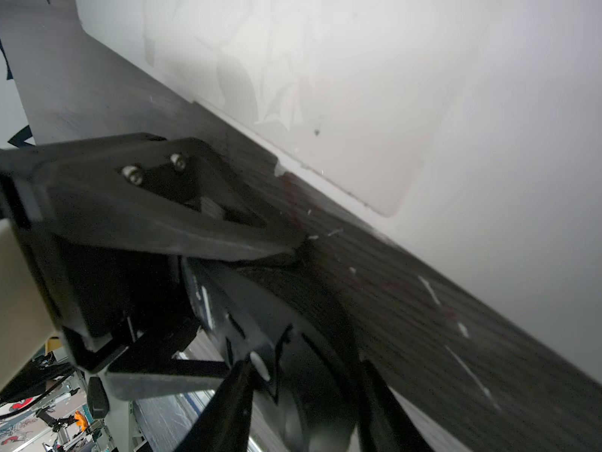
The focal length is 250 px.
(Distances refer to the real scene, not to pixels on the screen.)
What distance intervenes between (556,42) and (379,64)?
0.032 m

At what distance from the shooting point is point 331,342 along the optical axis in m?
0.073

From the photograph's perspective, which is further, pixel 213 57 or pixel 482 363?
pixel 213 57

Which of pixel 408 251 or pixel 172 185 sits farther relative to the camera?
pixel 172 185

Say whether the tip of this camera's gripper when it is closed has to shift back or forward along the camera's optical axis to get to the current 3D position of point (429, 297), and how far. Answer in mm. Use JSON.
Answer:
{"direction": "back", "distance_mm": 21}

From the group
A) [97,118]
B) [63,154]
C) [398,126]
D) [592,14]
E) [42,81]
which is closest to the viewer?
[592,14]

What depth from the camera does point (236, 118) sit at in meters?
0.099

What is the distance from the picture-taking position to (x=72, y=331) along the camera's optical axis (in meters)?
0.116

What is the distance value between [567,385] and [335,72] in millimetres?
92

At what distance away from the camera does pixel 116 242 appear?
84mm

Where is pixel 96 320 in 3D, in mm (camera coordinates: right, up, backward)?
(-84, -36, -105)

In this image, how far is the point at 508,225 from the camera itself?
54 mm

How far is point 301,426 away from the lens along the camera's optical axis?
2.94 inches

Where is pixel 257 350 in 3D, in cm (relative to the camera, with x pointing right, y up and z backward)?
(-1.4, -3.8, -8.3)

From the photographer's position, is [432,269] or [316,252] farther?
[316,252]

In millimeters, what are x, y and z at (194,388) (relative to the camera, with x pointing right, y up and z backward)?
(-48, -68, -115)

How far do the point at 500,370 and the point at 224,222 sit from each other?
0.300ft

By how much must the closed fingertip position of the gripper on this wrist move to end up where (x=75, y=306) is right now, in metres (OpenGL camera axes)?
(-0.089, 0.023, -0.004)

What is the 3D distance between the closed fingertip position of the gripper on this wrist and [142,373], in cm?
7.5

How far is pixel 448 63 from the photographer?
52 mm

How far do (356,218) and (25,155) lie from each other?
0.365 ft

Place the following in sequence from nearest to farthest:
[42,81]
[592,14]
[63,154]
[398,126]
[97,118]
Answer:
[592,14], [398,126], [63,154], [97,118], [42,81]

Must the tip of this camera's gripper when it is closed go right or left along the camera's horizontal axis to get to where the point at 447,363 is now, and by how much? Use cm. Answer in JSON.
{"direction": "right", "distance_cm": 4.2}

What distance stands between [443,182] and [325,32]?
0.047 metres

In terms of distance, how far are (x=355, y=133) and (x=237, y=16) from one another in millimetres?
54

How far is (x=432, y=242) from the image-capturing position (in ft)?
0.216

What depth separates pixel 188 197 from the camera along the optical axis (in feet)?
0.356
